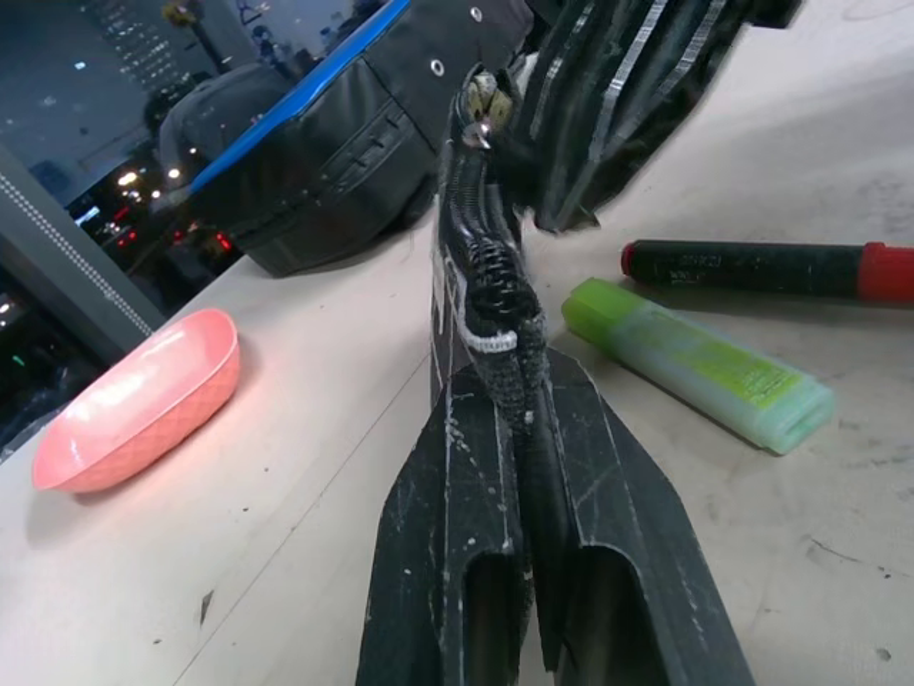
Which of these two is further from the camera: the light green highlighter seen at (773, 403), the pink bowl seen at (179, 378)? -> pink bowl
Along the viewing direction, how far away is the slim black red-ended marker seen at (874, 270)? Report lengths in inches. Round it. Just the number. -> 7
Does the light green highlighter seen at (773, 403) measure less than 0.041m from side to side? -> Yes.
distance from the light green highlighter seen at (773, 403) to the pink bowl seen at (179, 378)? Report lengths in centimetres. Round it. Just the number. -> 38
